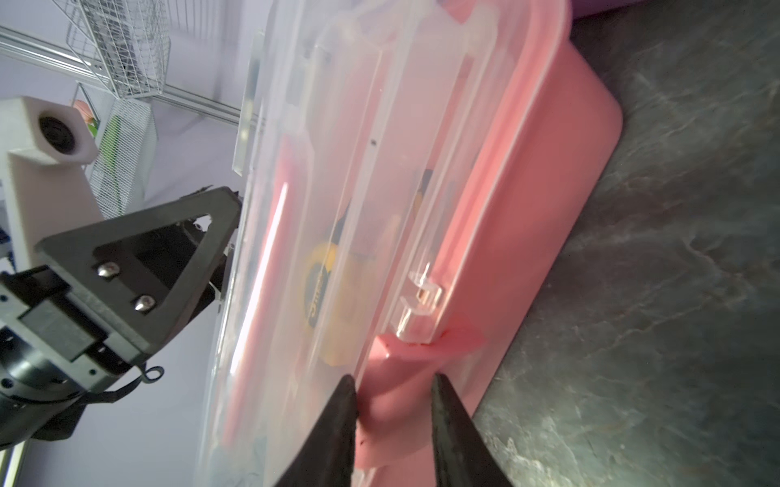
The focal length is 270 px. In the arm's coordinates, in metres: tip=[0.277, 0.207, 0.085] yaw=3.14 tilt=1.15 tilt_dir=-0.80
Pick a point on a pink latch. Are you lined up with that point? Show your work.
Pink latch: pixel (397, 396)
Going straight down, the gripper lands at: (523, 371)
Error right in the picture ~ 0.010 m (measured in the arm's xy plane; from this camera angle, the point appears left of the landing spot)
Error up in the picture ~ 0.002 m
Picture right, in the arm's axes = (cos(yaw), sin(yaw)) = (cos(3.14), sin(3.14)) = (-1.000, 0.002)
Picture up, in the arm's axes = (-sin(yaw), cos(yaw)) = (-0.002, -1.000)
Move = error right * picture right + error up * picture up = 0.010 * (-1.000, 0.002) + 0.002 * (-0.002, -1.000) = (-0.010, -0.002) m
Target = tip + move = (0.277, 0.207) + (-0.010, -0.002) = (0.267, 0.205) m
Distance to move = sqrt((-0.010)**2 + (-0.002)**2) = 0.010 m
Lined up (within 0.02 m)? 0.010 < 0.02, so yes
